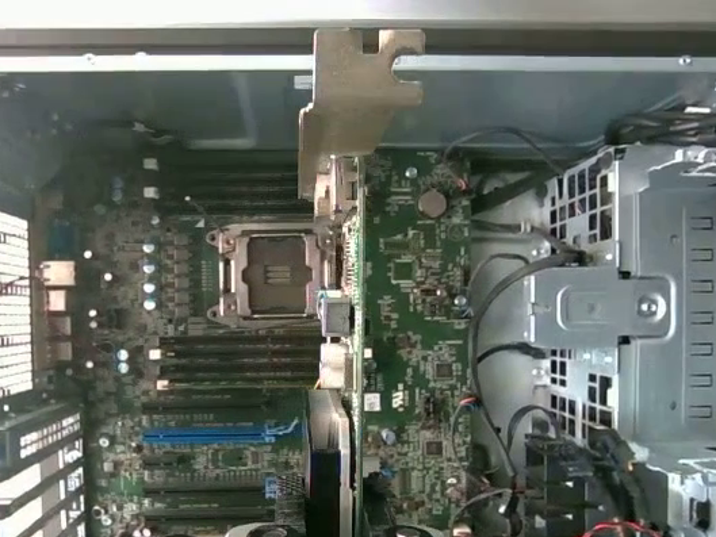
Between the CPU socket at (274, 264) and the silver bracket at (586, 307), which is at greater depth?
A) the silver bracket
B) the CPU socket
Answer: B) the CPU socket
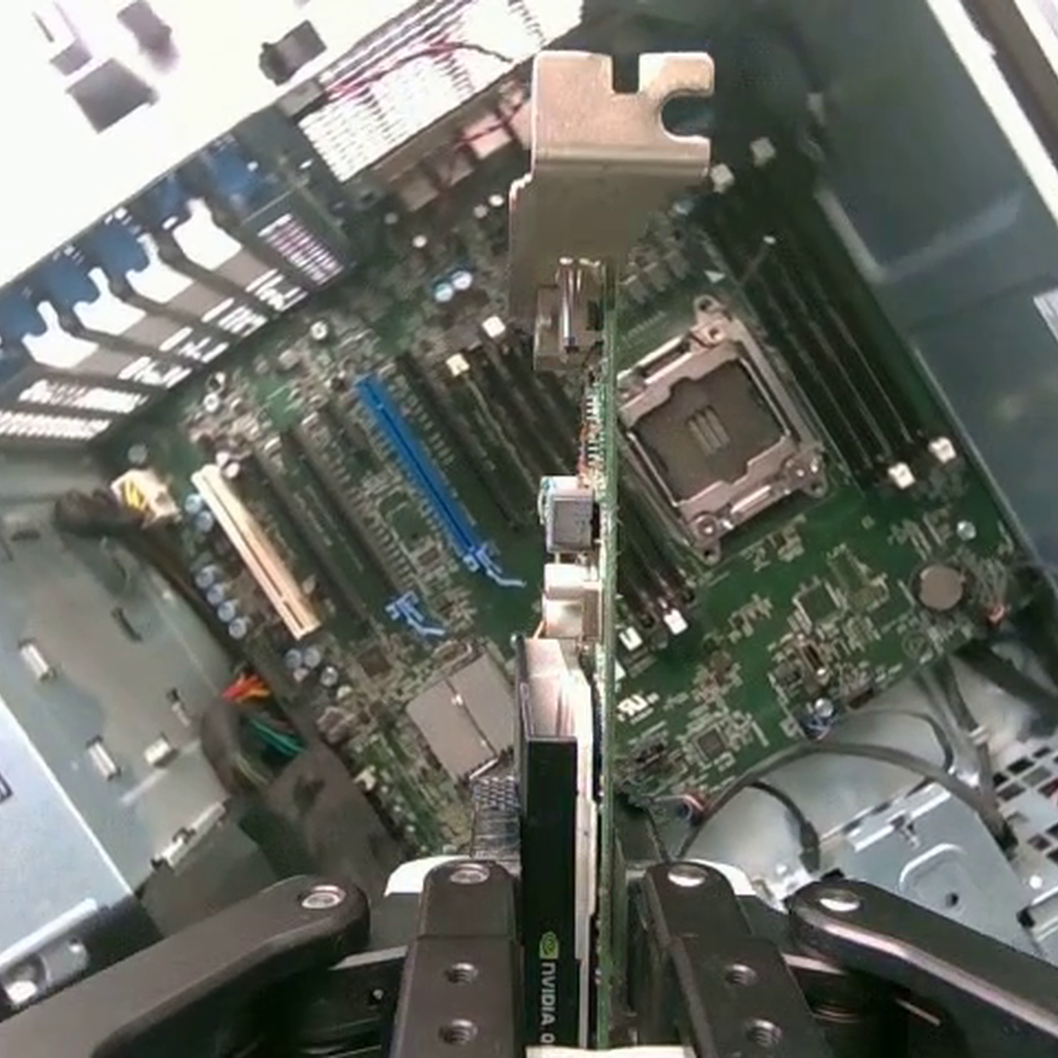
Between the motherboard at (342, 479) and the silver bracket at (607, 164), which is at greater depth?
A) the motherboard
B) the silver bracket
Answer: A) the motherboard
